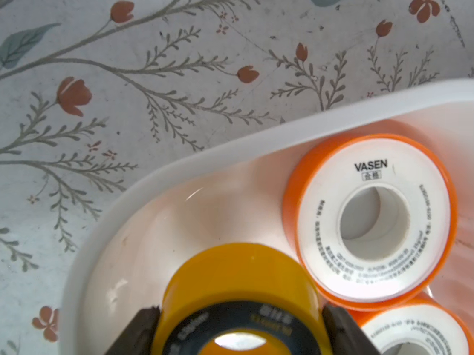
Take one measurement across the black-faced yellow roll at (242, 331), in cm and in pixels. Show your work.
Physical span ≈ 4.3 cm
Endpoints: (156, 331), (325, 331)
Span in pixels = 325 - 156 = 169 px
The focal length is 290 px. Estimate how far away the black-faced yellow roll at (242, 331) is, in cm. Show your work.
Depth = focal length * physical span / span in pixels = 290 * 4.3 / 169 = 7.4 cm
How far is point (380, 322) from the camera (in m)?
0.12
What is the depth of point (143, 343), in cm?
7.7
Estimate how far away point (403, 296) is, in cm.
12.3
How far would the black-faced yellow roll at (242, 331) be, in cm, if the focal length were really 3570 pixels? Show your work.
Depth = focal length * physical span / span in pixels = 3570 * 4.3 / 169 = 90.8 cm
